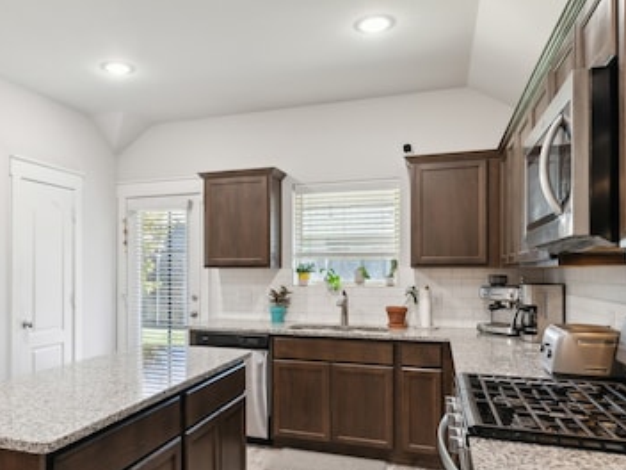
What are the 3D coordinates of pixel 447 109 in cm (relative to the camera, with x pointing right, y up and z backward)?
(102, 98, -449)

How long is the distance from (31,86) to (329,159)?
246 centimetres

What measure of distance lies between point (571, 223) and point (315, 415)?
281 centimetres

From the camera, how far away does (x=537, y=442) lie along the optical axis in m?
1.45

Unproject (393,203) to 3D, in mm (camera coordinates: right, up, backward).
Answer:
(636, 246, -4564)

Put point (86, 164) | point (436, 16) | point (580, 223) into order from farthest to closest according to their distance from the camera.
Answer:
1. point (86, 164)
2. point (436, 16)
3. point (580, 223)

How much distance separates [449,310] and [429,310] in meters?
0.19

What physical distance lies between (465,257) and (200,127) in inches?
102

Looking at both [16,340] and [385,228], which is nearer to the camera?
[16,340]

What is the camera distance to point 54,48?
10.8 ft

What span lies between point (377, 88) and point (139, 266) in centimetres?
267

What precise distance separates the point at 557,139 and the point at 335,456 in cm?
289

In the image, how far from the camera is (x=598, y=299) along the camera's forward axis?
8.95 feet

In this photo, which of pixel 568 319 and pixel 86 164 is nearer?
pixel 568 319

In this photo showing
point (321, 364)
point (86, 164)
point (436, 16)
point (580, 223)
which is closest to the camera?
point (580, 223)

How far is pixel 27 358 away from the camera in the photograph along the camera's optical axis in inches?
150

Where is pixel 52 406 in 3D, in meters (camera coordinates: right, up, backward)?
(-0.85, -0.56, -1.61)

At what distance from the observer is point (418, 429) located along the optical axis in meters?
3.70

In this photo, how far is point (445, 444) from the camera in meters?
1.86

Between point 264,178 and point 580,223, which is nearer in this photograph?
point 580,223

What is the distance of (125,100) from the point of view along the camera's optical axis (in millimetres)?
4390

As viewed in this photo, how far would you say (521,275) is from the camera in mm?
4236

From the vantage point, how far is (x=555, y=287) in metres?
3.51
